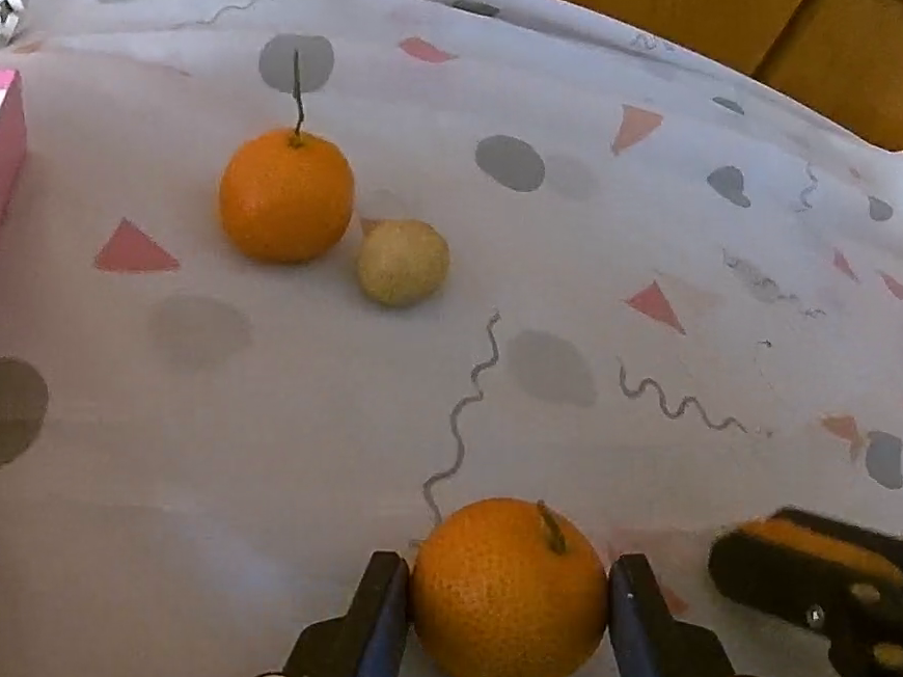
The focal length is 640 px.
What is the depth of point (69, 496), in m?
0.11
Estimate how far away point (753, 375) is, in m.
0.23
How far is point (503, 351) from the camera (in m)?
0.19
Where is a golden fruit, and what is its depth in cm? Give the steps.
Location: (405, 255)
Edges: (357, 263), (448, 263)
Size in pixels = 448 - 357 = 91 px
Real size ≈ 2.6 cm
Depth = focal length · real size / size in pixels = 640 · 2.6 / 91 = 18.3 cm
